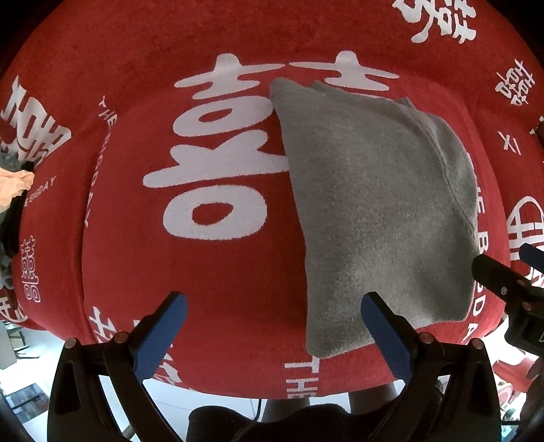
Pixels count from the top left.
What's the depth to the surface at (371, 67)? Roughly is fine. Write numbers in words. Two hundred sixty-seven millimetres
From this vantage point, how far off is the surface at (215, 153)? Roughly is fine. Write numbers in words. Two hundred fifty-three millimetres
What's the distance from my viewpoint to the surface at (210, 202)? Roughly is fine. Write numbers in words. Two hundred forty millimetres
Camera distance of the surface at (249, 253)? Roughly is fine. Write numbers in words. Two hundred twenty-eight millimetres
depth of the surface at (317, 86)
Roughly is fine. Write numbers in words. Two hundred fifty-three millimetres
